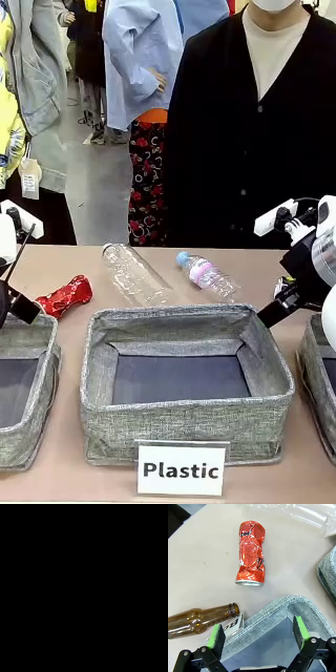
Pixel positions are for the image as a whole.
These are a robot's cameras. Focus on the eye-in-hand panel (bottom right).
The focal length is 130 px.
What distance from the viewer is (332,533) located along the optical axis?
226 millimetres

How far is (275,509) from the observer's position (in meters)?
0.27

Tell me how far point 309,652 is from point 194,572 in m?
0.28

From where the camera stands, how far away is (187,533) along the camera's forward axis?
299mm

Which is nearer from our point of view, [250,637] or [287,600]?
[287,600]

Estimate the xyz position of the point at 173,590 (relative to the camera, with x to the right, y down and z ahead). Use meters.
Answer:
(-0.204, 0.006, 0.286)

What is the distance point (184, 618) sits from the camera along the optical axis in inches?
8.62

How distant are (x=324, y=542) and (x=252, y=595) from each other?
0.656 ft

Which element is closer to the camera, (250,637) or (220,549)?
(250,637)

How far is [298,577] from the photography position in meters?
0.24

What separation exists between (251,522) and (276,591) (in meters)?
0.14

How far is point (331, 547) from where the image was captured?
236 millimetres

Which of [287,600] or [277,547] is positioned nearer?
[287,600]

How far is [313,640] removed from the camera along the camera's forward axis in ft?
0.30

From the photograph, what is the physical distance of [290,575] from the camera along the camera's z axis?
246mm

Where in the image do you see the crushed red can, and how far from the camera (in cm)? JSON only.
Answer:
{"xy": [251, 553], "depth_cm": 22.0}

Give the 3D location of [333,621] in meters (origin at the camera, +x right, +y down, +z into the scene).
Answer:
(0.171, 0.068, 0.220)

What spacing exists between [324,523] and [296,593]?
0.19m
